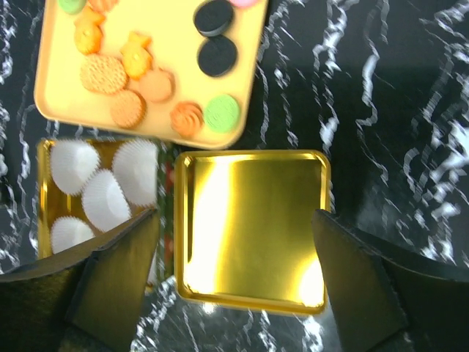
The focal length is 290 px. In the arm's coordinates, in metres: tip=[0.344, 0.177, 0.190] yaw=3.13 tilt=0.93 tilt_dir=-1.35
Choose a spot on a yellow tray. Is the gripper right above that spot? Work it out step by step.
Yellow tray: pixel (245, 204)
Spot straight below the gripper: (282, 200)
Gap right in the image ≈ -0.043 m
Gap up in the image ≈ -0.006 m
Image right, in the arm's axes = (cos(yaw), sin(yaw)) = (cos(3.13), sin(3.13)) = (-1.000, 0.012)
Image up, in the arm's axes = (-sin(yaw), cos(yaw)) = (-0.012, -1.000)
Move = gap right × image right + gap up × image up = -0.043 × (-1.000, 0.012) + (-0.006) × (-0.012, -1.000) = (0.043, 0.005) m
Goal = tip + move = (0.344, 0.177) + (0.043, 0.005) = (0.387, 0.182) m
Distance to move = √(0.043² + 0.005²) = 0.043 m
Lined up (within 0.02 m)? 0.043 ≥ 0.02, so no
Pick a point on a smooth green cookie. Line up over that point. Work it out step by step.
Smooth green cookie: pixel (222, 111)
Spot straight below the gripper: (282, 200)
Gap right in the image ≈ -0.064 m
Gap up in the image ≈ 0.099 m
Image right, in the arm's axes = (cos(yaw), sin(yaw)) = (cos(3.13), sin(3.13)) = (-1.000, 0.012)
Image up, in the arm's axes = (-sin(yaw), cos(yaw)) = (-0.012, -1.000)
Move = gap right × image right + gap up × image up = -0.064 × (-1.000, 0.012) + 0.099 × (-0.012, -1.000) = (0.063, -0.100) m
Goal = tip + move = (0.344, 0.177) + (0.063, -0.100) = (0.407, 0.077) m
Distance to move = √(0.063² + (-0.100)²) = 0.118 m
Lined up to begin with (within 0.02 m)? 0.118 ≥ 0.02, so no
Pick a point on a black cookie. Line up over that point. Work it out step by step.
Black cookie: pixel (218, 51)
Spot straight below the gripper: (282, 200)
Gap right in the image ≈ -0.067 m
Gap up in the image ≈ 0.166 m
Image right, in the arm's axes = (cos(yaw), sin(yaw)) = (cos(3.13), sin(3.13)) = (-1.000, 0.012)
Image up, in the arm's axes = (-sin(yaw), cos(yaw)) = (-0.012, -1.000)
Move = gap right × image right + gap up × image up = -0.067 × (-1.000, 0.012) + 0.166 × (-0.012, -1.000) = (0.065, -0.167) m
Goal = tip + move = (0.344, 0.177) + (0.065, -0.167) = (0.409, 0.010) m
Distance to move = √(0.065² + (-0.167)²) = 0.179 m
Lined up to begin with (within 0.02 m)? 0.179 ≥ 0.02, so no
